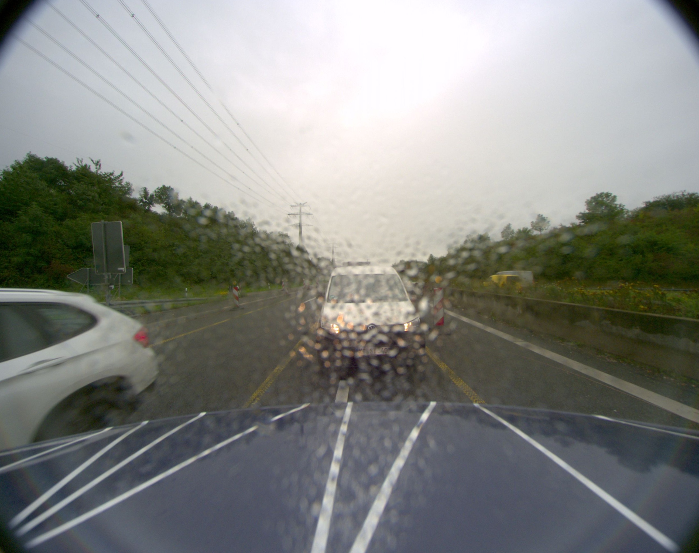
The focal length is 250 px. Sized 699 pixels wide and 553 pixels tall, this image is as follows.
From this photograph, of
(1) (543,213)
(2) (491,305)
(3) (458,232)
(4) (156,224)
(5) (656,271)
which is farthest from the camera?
(1) (543,213)

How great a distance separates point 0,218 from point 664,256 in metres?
80.3

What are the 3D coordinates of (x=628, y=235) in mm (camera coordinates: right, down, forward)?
(50146, -7786, 44303)

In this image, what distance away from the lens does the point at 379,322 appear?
152 inches

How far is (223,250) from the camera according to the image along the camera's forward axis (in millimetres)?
36553

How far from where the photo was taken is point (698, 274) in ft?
109

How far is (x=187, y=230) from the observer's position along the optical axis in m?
38.0

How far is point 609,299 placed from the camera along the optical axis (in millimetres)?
4684

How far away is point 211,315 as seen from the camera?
11.7 meters

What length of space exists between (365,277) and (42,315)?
4.31 metres

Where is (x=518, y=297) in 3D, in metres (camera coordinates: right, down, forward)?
(5.59, 0.63, 8.20)

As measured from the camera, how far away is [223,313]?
1220 centimetres

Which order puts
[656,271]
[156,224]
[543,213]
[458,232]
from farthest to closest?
[543,213] > [656,271] > [156,224] > [458,232]

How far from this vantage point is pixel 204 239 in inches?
1549

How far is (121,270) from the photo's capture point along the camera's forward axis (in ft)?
31.3

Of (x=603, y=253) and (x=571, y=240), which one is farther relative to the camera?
(x=571, y=240)

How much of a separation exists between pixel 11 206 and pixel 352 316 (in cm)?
3612

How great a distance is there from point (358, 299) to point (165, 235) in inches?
1272

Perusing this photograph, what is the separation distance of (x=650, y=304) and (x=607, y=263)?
1957 inches

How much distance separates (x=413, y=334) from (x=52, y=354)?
389 cm

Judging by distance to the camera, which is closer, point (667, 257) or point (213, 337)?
point (213, 337)

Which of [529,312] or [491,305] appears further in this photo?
[491,305]

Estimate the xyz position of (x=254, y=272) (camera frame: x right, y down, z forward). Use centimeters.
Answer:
(-1636, -113, 4181)
